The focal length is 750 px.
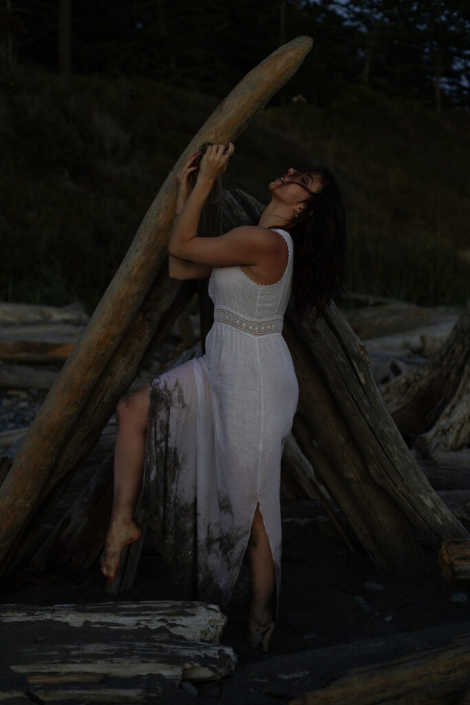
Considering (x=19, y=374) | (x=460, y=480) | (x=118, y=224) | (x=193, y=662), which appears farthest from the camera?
(x=118, y=224)

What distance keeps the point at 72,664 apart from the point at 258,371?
1.29m

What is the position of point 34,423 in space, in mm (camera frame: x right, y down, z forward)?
(-835, 297, 3115)

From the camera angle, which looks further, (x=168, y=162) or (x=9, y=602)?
(x=168, y=162)

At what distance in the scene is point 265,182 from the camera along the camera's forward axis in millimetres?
17750

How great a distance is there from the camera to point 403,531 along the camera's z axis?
3.69 metres

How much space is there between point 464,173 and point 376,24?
7.10m

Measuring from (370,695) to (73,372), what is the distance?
64.8 inches

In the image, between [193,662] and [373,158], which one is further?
[373,158]

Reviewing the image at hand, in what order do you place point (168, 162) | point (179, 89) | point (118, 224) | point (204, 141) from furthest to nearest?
point (179, 89), point (168, 162), point (118, 224), point (204, 141)

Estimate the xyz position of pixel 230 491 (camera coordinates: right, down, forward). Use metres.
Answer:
(-0.02, 0.57, 3.06)

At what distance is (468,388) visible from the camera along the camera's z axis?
15.7 ft

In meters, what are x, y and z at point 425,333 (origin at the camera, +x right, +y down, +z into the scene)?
(2.10, -0.21, 8.23)

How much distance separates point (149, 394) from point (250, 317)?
0.52 meters

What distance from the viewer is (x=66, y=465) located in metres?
3.32

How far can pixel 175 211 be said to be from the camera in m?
2.99

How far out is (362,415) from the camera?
3426 millimetres

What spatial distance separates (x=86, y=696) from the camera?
7.39ft

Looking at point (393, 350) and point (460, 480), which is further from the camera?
point (393, 350)

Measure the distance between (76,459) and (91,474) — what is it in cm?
130

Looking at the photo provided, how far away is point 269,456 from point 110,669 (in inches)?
41.2

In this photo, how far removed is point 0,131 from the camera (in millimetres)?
14758

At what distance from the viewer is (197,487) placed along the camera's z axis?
3.12m
